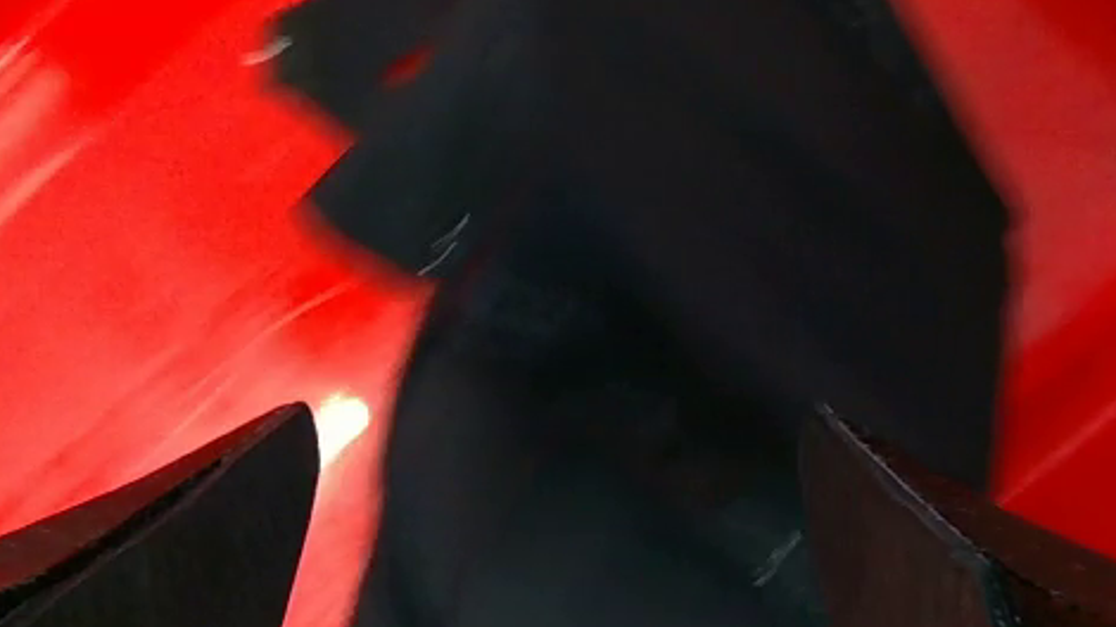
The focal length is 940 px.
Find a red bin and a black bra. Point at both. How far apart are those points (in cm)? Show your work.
Red bin: pixel (46, 36), depth ~ 23.0 cm
Black bra: pixel (689, 345), depth ~ 23.2 cm
Difference in the image plane ~ 17.7 cm
Depth difference = 23.2 - 23.0 = 0.2 cm
Total distance = sqrt(difference in the image plane**2 + depth difference**2) = sqrt(17.7**2 + 0.2**2) = 17.7 cm
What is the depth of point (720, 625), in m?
0.235
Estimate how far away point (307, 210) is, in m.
0.232
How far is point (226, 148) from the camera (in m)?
0.233
